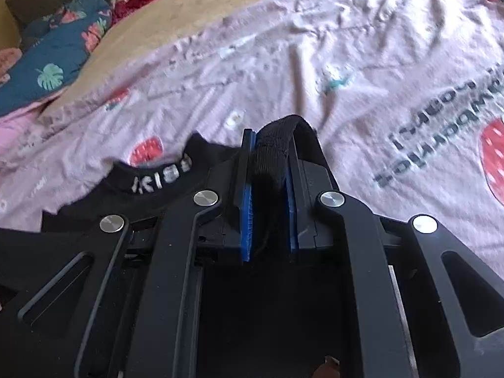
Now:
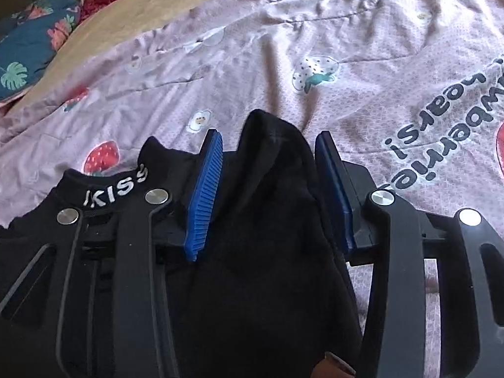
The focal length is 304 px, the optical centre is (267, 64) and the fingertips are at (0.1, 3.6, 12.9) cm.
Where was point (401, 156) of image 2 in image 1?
[400, 148]
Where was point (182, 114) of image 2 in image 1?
[219, 112]
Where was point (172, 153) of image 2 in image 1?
[213, 146]
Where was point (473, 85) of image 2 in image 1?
[464, 91]
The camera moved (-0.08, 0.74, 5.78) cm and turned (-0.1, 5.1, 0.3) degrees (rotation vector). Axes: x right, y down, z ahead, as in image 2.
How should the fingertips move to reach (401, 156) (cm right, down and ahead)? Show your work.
In image 1: (400, 148)
Lens distortion: noticeable, but triangulation still works here
With the camera's turn undone = (400, 148) rotated by (0.1, -5.1, -0.3) degrees = (369, 144)
Disparity in x = 369 − 401 = -32 px
Pixels from centre = 369 − 267 = 102 px
Depth = (focal length × move right − pixels from centre × move ahead) ÷ disparity = (304 × (-0.08) − 102 × 5.78) ÷ (-32) = (-24.32 − 589.56) ÷ (-32) = -613.88 ÷ (-32) = 19.2 cm
Right of the camera ≈ 9.5 cm
Down from the camera ≈ 6.5 cm
From the fingertips = (right, down, depth) − fingertips = (9.5, 6.5, 19.2) − (0.1, 3.6, 12.9) = (9.4, 2.9, 6.3) cm
Would closing now pinch that exact spot? no
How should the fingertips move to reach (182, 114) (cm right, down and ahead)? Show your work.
In image 1: (219, 112)
Lens distortion: small
With the camera's turn undone = (219, 112) rotated by (0.1, -5.1, -0.3) degrees = (191, 113)
Disparity in x = 191 − 182 = 9 px, too small to triangulate
Estimated depth ≈ 35.0 cm
Right of the camera ≈ -10.2 cm
Down from the camera ≈ 5.9 cm
From the fingertips = (right, down, depth) − fingertips = (-10.2, 5.9, 35.0) − (0.1, 3.6, 12.9) = (-10.3, 2.3, 22.1) cm
Would closing now pinch that exact spot? no
